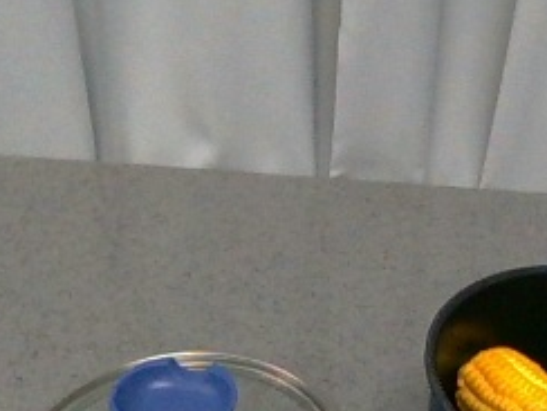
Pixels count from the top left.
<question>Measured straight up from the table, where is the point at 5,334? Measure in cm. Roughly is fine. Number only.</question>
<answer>0</answer>
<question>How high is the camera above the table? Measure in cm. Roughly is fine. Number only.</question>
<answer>35</answer>
